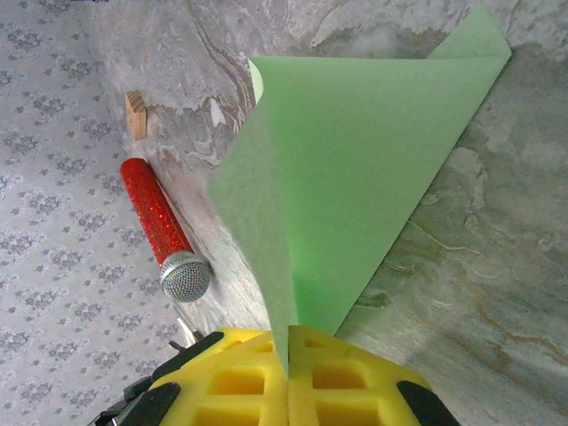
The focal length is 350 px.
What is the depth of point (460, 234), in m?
0.099
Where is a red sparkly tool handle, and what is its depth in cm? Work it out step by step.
Pixel: (161, 225)
Edges: (137, 216), (167, 201)
Apparent span = sqrt((167 - 137)^2 + (216 - 201)^2) = 34 px
Physical span ≈ 3.8 cm
Depth = focal length * physical span / apparent span = 350 * 3.8 / 34 = 39.1 cm
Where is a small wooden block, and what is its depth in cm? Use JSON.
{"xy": [135, 104], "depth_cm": 38.5}
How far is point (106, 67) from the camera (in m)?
0.537
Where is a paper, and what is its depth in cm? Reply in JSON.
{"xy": [343, 142], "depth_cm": 11.0}
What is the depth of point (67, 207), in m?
0.662
